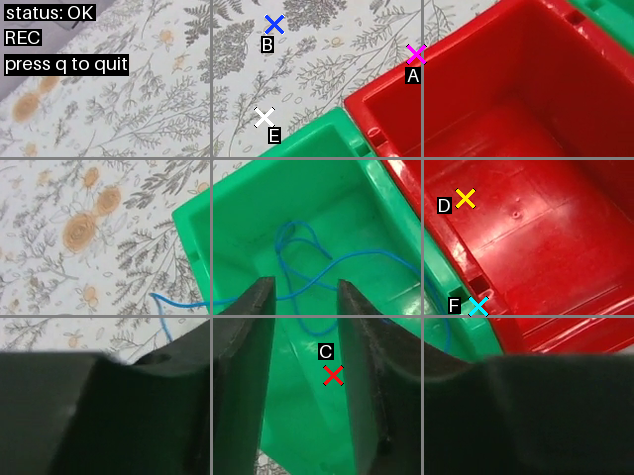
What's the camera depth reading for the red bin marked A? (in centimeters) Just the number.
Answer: 21.6
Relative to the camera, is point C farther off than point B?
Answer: no
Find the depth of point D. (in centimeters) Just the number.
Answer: 25.8
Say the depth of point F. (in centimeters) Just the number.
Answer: 16.8
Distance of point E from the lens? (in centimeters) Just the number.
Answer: 33.2
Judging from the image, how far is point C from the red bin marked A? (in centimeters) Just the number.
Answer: 20.1
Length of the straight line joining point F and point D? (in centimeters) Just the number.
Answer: 11.0
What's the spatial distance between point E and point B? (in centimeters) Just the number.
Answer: 9.9
